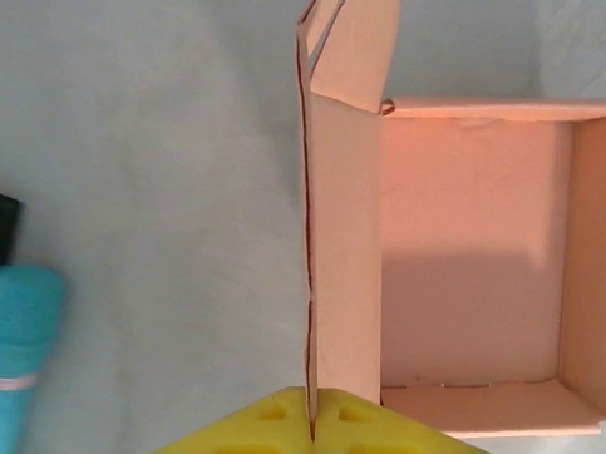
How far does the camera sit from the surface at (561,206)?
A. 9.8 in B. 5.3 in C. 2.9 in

A. 9.8 in

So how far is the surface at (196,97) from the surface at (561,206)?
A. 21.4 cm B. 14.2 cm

A. 21.4 cm

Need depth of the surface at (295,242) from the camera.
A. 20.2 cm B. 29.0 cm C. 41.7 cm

B. 29.0 cm

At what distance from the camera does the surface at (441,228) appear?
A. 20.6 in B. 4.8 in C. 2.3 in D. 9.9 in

D. 9.9 in

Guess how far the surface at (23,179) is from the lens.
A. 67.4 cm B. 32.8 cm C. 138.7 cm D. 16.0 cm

B. 32.8 cm

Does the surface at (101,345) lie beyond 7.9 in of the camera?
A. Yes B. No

A. Yes

